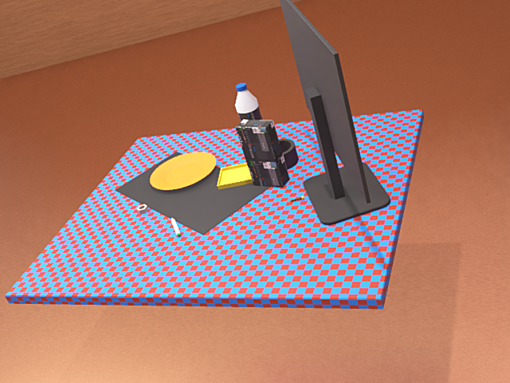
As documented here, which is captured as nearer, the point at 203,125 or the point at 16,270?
the point at 16,270

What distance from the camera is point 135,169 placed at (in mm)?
2052

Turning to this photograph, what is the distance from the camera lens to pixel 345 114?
1.255 metres

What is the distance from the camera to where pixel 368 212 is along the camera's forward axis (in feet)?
5.026

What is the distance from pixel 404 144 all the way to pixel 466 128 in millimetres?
1322

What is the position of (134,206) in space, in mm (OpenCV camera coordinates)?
(-334, 41, 1860)

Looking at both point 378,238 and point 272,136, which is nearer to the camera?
point 378,238

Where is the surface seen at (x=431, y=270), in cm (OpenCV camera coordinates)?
(58.8, 26.1, 224.1)

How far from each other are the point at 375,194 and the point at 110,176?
0.873m

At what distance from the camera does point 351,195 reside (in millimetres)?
1597

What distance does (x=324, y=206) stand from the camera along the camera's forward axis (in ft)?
5.210

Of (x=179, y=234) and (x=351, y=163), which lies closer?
(x=351, y=163)

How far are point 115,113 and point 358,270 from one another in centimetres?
312.8

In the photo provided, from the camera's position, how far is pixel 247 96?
1.905m

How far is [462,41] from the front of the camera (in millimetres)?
3720

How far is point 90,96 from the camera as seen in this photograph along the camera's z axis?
15.189 feet

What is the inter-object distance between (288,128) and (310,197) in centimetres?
42.4
